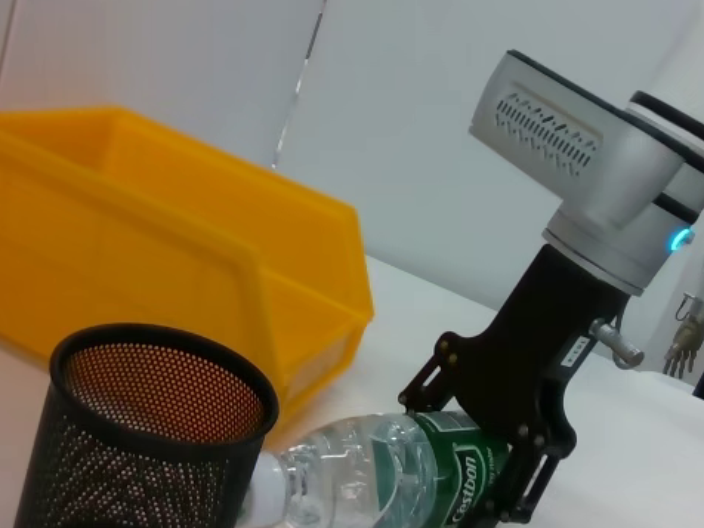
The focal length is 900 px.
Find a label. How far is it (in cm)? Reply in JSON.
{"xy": [471, 456], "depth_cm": 43.6}
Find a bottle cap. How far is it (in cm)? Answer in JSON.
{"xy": [266, 500], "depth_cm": 37.8}
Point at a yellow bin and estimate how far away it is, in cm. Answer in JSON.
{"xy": [105, 218], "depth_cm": 46.3}
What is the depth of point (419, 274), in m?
0.89
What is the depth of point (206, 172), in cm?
58.4
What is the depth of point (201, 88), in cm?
69.9
